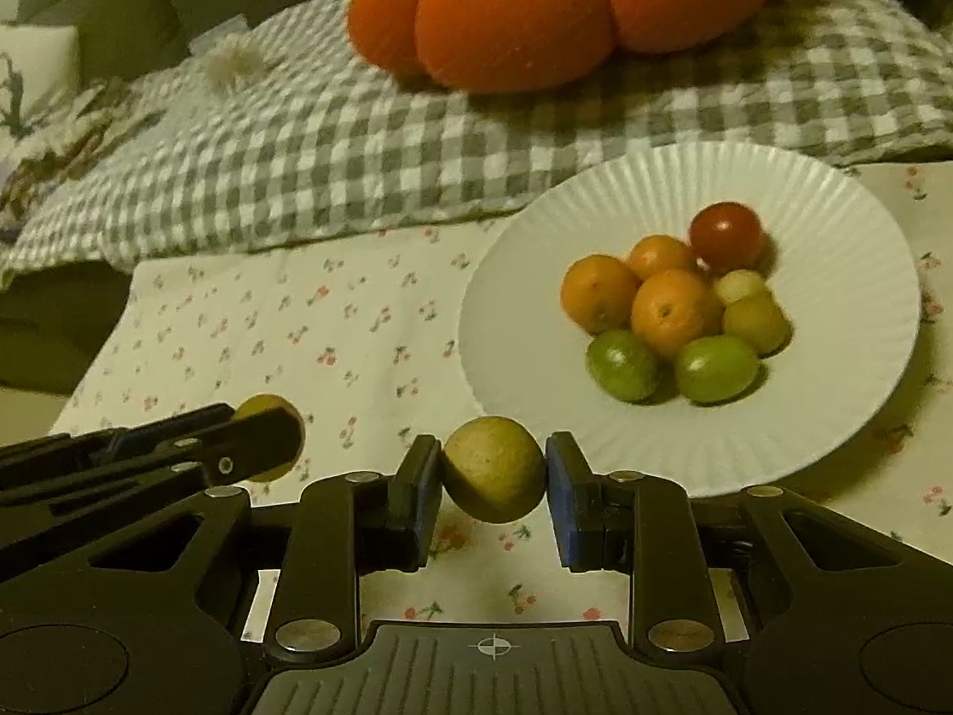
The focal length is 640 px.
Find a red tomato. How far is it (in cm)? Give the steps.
Location: (724, 232)
Opposite edges: (720, 203), (732, 269)
Apparent span = √((732 − 720)² + (269 − 203)²) = 67 px
Real span ≈ 3.2 cm
Distance from the camera = focal length × real span / apparent span = 640 × 3.2 / 67 = 30.6 cm
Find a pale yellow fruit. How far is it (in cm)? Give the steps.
Location: (493, 459)
Opposite edges: (493, 416), (493, 522)
Apparent span = 522 − 416 = 106 px
Real span ≈ 2.3 cm
Distance from the camera = focal length × real span / apparent span = 640 × 2.3 / 106 = 13.9 cm
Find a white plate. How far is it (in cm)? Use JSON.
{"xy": [843, 274], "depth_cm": 26.1}
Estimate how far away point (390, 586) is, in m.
0.26
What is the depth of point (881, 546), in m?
0.07
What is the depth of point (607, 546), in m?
0.10
